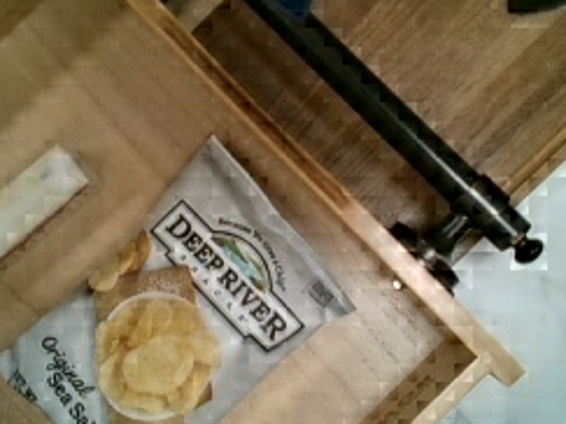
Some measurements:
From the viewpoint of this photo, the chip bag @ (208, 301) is 403 millimetres away.
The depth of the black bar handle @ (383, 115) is 384 millimetres.
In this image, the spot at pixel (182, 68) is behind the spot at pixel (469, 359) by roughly 94 millimetres.
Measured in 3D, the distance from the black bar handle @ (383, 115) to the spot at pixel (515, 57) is 120 millimetres.
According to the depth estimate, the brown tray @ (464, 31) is 451 millimetres from the camera.
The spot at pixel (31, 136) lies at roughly 452 millimetres from the camera.
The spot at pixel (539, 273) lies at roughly 457 millimetres from the camera.
